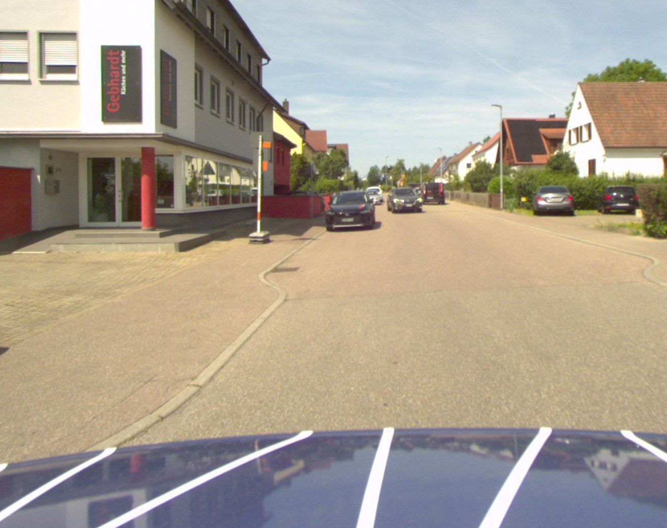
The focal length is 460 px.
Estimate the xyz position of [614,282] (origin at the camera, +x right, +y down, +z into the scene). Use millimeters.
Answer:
(4708, 316, 7322)

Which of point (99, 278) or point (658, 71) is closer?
point (99, 278)

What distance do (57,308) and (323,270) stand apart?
4.60m

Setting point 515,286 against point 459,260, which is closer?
point 515,286

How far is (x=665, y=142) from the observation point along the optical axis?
28016 mm

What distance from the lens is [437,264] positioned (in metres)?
10.0

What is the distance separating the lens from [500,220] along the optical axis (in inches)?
819

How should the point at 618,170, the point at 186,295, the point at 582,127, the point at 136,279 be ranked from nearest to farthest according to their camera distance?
1. the point at 186,295
2. the point at 136,279
3. the point at 618,170
4. the point at 582,127

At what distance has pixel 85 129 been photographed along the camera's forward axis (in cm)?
1278

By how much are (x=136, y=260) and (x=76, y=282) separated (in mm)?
2115

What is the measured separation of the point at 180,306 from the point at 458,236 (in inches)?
395

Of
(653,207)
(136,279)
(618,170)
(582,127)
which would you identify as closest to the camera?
(136,279)

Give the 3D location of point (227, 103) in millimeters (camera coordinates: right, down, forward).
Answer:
(-4282, -6678, 19147)

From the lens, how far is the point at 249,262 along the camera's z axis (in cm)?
1137

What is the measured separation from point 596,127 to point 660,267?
26.7 meters

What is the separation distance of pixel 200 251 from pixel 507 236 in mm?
9298

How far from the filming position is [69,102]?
42.2 ft

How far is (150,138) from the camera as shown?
12305mm

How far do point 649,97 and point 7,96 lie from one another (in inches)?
1459

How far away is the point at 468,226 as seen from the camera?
18.4 metres

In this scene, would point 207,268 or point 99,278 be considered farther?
point 207,268

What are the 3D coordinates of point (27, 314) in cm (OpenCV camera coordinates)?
(-432, 65, 748)

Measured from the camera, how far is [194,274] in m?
10.0
